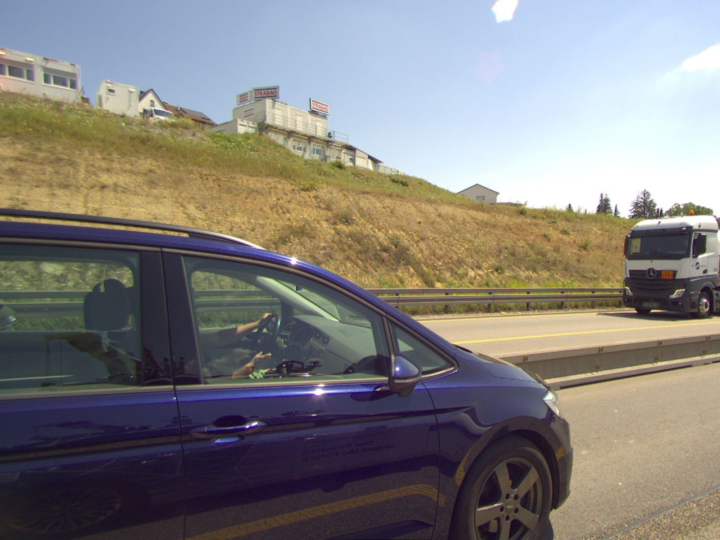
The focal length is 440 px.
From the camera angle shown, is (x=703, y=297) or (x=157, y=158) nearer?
(x=703, y=297)

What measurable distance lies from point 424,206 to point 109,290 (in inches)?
1025

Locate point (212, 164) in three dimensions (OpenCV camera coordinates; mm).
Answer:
(-7438, -5121, 23062)

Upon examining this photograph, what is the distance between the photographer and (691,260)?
599 inches

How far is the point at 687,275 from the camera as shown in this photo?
15.2 meters

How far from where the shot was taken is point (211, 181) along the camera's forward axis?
858 inches

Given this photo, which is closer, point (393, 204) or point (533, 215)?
point (393, 204)

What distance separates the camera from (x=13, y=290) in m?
1.47

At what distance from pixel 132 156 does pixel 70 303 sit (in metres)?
22.8

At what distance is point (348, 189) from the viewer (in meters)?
25.9

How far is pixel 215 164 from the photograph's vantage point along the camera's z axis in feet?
75.8

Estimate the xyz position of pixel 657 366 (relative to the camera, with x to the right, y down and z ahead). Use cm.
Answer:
(471, 147, 668)

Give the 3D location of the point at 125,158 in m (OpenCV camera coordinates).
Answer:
(-10.65, -4.88, 21.07)

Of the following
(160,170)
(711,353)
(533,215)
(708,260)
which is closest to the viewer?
(711,353)

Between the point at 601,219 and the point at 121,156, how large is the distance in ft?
110

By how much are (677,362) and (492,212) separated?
77.9ft

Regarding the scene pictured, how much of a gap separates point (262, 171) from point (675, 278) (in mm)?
19716

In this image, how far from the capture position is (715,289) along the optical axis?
16.3 m

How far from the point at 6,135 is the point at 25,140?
687 mm

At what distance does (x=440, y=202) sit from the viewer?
28.2m

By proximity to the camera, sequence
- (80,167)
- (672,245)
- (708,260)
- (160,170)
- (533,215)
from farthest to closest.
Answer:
(533,215) → (160,170) → (80,167) → (672,245) → (708,260)

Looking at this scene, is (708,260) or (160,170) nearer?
(708,260)

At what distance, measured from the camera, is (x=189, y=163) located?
2251cm
